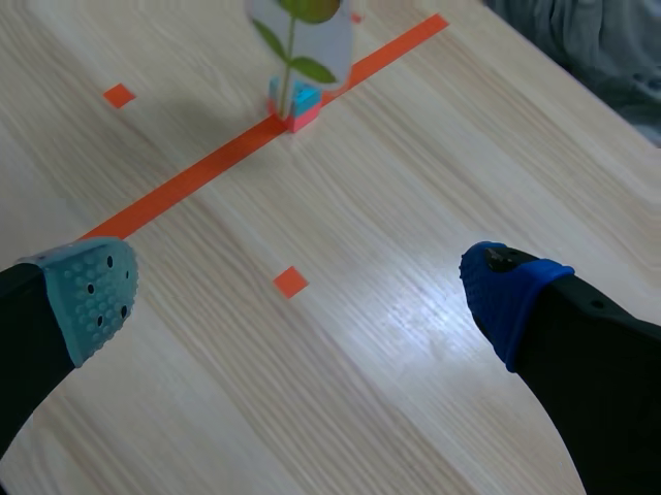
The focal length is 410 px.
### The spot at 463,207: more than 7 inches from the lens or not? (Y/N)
Y

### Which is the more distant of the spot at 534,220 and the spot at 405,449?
The spot at 534,220

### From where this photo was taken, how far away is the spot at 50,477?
9.3 inches

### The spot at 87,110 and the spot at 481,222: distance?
13.7 inches

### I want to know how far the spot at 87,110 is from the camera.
12.9 inches

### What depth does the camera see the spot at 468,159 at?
15.0 inches

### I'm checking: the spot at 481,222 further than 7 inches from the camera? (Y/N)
Y

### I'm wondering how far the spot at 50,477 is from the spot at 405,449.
8.7 inches

